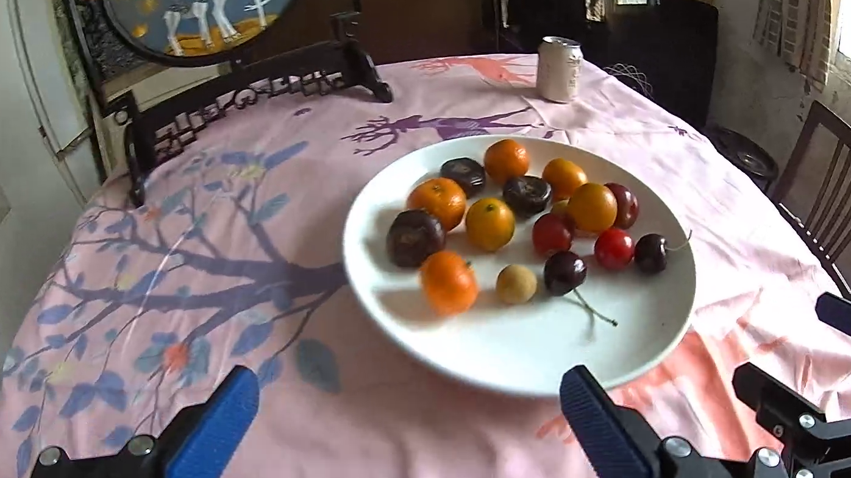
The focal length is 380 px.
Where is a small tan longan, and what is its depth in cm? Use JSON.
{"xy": [516, 284], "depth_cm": 22.2}
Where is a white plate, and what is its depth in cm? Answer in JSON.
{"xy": [530, 362], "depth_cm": 20.4}
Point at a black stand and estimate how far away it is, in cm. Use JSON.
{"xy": [316, 64], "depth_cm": 48.6}
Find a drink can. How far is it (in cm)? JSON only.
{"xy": [559, 70], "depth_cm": 43.7}
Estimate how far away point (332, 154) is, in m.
0.386
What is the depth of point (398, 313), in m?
0.227
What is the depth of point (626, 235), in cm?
23.4
